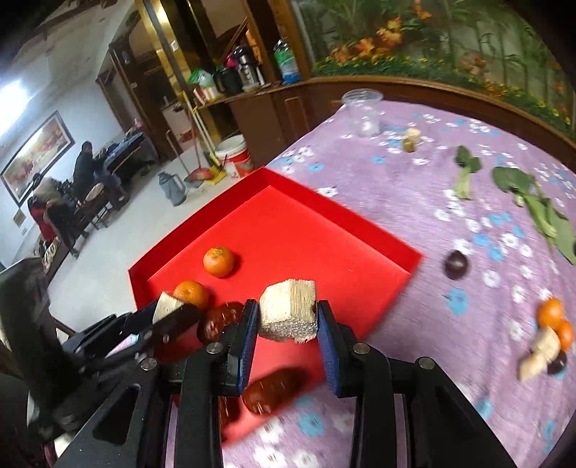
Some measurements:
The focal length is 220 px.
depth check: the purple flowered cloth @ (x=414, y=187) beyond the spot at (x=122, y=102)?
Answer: No.
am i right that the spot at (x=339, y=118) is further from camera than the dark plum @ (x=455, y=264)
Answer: Yes.
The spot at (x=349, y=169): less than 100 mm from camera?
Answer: No.
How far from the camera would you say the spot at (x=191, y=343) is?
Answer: 189 mm.
